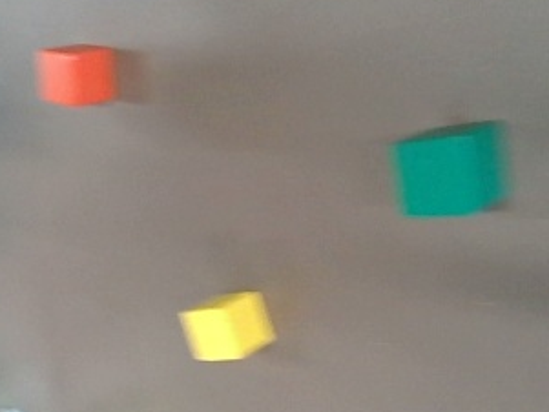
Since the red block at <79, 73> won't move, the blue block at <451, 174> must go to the left in the image to meet it.
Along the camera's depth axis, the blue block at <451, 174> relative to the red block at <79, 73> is closer.
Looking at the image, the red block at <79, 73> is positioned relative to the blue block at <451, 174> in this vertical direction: up.
